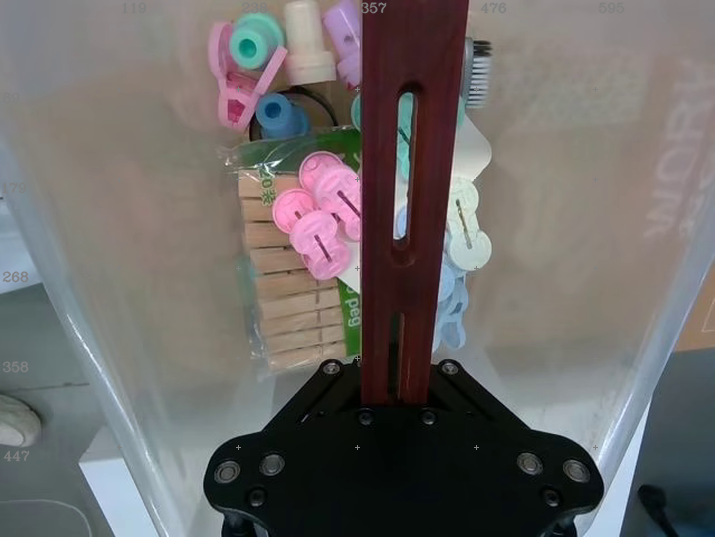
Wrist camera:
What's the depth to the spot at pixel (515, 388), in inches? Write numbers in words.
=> sixteen inches
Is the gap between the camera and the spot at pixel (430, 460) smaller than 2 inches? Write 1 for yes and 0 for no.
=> 0
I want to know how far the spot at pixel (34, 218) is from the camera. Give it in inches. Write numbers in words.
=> twelve inches
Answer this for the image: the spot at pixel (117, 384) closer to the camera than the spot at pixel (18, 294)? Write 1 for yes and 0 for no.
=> 1
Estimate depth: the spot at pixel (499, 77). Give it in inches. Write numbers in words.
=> twelve inches
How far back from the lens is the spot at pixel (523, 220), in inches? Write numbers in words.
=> thirteen inches
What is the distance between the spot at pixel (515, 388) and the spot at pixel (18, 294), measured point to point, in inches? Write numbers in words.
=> thirty-nine inches
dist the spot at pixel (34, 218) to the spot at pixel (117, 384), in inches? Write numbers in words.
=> six inches
